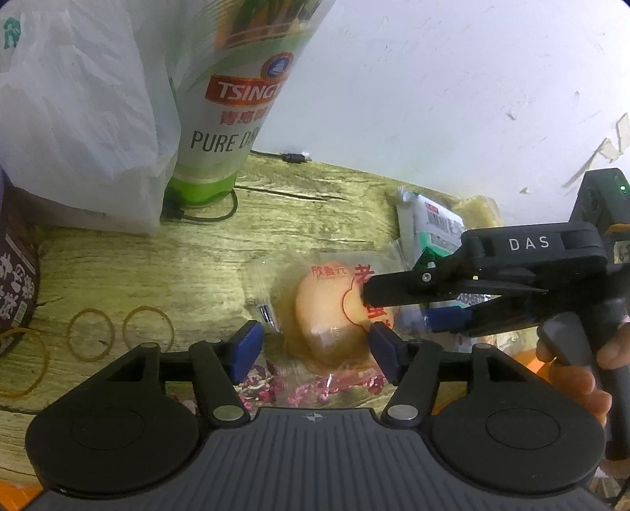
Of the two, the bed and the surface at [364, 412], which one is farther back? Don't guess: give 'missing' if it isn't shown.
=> missing
distance from camera to the upright Tsingtao can? Don't guess: give 'missing' if it isn't shown.
=> Roughly 120 mm from the viewpoint.
Is a wooden desk in the frame?
=> Yes.
is the surface at [298, 134] nearer to camera compared to the surface at [499, 308]
=> No.
Camera distance of the surface at [381, 219]?
=> Close to 273 mm.
